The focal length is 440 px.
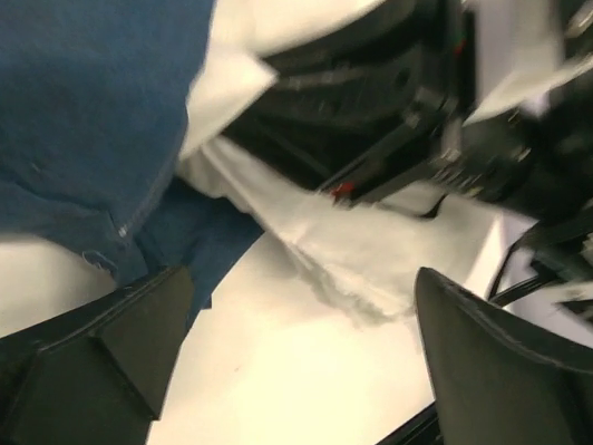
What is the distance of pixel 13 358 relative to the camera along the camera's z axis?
0.230 feet

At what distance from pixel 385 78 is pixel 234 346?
0.28 metres

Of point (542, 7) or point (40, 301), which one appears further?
point (40, 301)

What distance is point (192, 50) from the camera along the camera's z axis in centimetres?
16.6

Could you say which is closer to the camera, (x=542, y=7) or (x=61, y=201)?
(x=542, y=7)

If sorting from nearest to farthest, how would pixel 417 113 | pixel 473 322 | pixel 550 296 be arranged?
pixel 473 322, pixel 417 113, pixel 550 296

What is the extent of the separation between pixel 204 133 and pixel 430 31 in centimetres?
10.2

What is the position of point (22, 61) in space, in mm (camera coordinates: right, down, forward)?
(-87, -51, 141)

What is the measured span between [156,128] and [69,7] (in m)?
0.05

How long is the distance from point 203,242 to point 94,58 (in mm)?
206

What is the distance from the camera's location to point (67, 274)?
29.4cm

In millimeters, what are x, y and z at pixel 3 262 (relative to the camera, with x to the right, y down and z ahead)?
(-180, 25, 271)

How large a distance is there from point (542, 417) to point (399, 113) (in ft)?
0.40

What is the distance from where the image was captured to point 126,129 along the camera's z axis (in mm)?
158

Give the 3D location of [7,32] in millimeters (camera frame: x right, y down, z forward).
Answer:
(-92, -60, 140)

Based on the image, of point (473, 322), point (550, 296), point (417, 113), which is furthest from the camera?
point (550, 296)

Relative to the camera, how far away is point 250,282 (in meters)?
0.39

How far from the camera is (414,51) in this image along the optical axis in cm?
15.7

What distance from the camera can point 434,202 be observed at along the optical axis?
11.34 inches

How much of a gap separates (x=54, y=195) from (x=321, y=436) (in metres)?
0.37

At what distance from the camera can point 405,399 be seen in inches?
20.45

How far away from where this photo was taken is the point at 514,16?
0.400ft

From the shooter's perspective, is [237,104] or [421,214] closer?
[237,104]
